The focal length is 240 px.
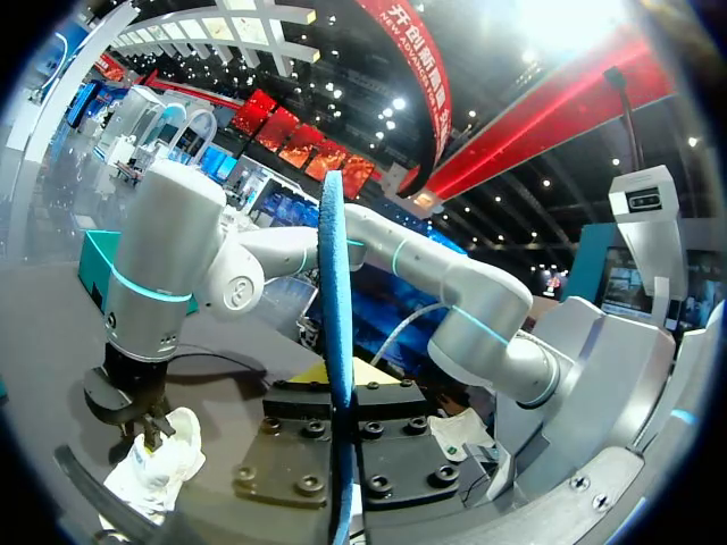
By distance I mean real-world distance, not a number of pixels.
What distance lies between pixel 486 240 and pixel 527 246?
1548mm

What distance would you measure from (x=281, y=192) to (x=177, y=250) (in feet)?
22.632

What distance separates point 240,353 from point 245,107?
25.697ft

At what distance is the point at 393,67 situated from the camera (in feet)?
11.353

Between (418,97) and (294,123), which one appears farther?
(294,123)

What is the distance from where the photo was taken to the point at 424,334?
7.974ft

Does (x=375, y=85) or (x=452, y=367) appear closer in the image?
(x=452, y=367)

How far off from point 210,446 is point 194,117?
244.75 inches

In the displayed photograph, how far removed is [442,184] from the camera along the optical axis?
588.4 centimetres

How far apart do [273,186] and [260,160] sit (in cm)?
105.0

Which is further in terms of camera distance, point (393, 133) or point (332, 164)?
point (332, 164)

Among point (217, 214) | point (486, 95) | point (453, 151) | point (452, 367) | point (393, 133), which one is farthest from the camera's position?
point (393, 133)

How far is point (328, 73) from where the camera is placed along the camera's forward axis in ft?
14.354

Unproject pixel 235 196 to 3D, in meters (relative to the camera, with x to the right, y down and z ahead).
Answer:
(-3.422, -2.139, 6.067)

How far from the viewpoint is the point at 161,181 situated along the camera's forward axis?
14.0cm

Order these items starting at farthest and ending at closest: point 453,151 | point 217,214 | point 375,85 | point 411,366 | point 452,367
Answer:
point 453,151 → point 375,85 → point 411,366 → point 452,367 → point 217,214

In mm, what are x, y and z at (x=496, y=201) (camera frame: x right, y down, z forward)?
(4225, -2089, 6065)

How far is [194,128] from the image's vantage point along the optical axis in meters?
4.025

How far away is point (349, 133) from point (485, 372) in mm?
7705

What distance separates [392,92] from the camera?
4.200 metres

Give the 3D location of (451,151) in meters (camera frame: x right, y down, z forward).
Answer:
(2.415, -3.011, 5.155)

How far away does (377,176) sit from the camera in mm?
6955

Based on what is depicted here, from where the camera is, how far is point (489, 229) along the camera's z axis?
23.971ft
